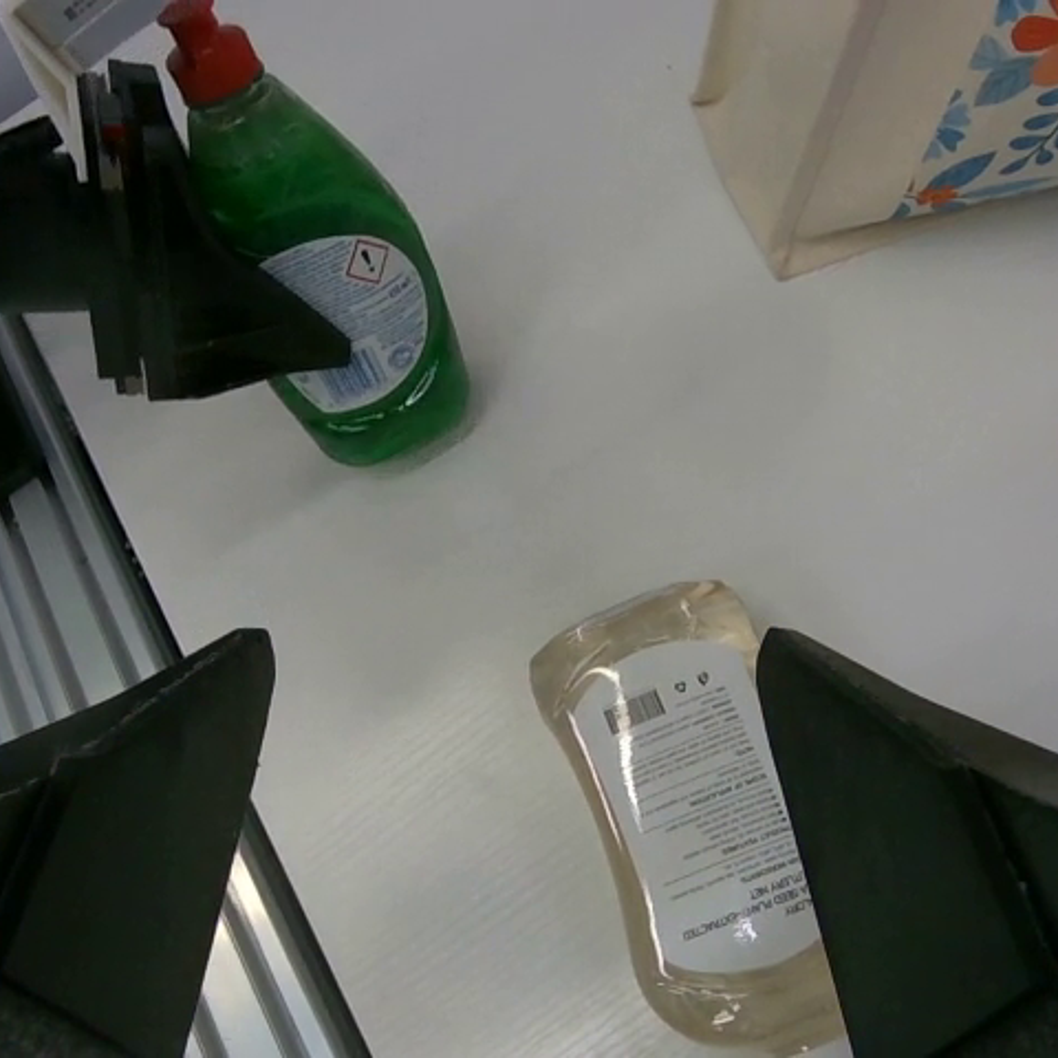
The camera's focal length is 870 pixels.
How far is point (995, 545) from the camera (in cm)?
35.9
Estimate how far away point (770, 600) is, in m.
0.37
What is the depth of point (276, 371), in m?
0.36
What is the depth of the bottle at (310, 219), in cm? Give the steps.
True span ~ 6.5 cm
Endpoints: (236, 249), (392, 188)
Span in pixels = sqrt((392 - 236)**2 + (249 - 188)**2) = 168 px
Distance = focal length * true span / span in pixels = 870 * 6.5 / 168 = 33.7 cm
